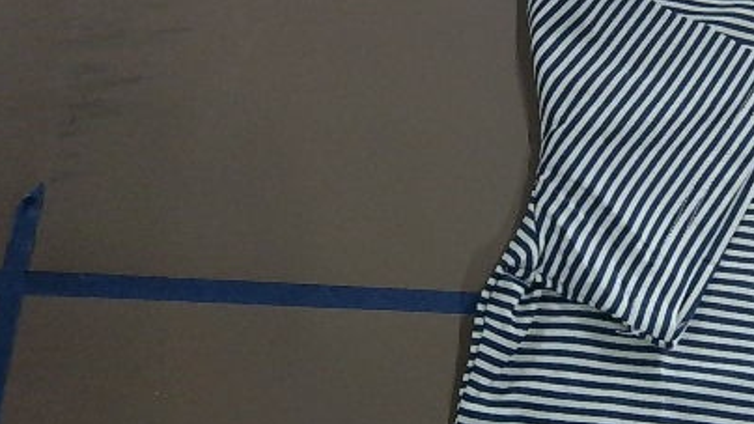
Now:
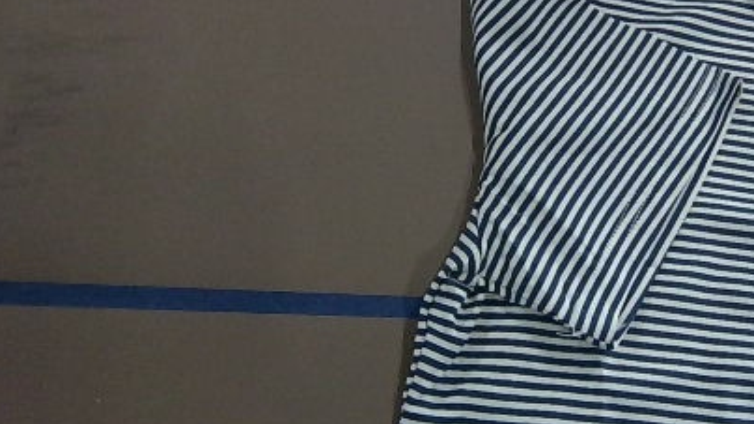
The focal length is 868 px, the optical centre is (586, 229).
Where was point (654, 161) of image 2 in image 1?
[712, 156]
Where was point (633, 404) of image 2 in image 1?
[692, 404]
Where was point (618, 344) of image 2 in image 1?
[677, 343]
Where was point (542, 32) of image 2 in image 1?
[599, 23]
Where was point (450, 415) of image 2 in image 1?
[508, 413]
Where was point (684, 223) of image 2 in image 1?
[743, 219]
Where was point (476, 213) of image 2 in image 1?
[533, 208]
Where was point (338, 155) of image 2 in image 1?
[395, 148]
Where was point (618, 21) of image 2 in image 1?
[676, 13]
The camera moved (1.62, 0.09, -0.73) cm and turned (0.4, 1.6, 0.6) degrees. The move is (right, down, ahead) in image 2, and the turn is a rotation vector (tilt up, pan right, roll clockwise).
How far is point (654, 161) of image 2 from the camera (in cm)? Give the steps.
In image 1: (712, 156)
Lens distortion: small
With the camera's turn undone = (712, 156) rotated by (-0.4, -1.6, -0.6) degrees = (687, 161)
Shift in x = 687 - 654 = 33 px
Pixels from centre = 687 - 586 = 101 px
Depth = (focal length × move right - pixels from centre × move ahead) / shift = (868 × 1.62 - 101 × (-0.73)) / 33 = (1406.16 - (-73.73)) / 33 = 1479.89 / 33 = 44.8 cm
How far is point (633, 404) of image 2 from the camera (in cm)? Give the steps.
In image 1: (692, 404)
Lens distortion: small
With the camera's turn undone = (692, 404) rotated by (-0.4, -1.6, -0.6) degrees = (669, 409)
Shift in x = 669 - 633 = 36 px
Pixels from centre = 669 - 586 = 83 px
Depth = (focal length × move right - pixels from centre × move ahead) / shift = (868 × 1.62 - 83 × (-0.73)) / 36 = (1406.16 - (-60.59)) / 36 = 1466.75 / 36 = 40.7 cm
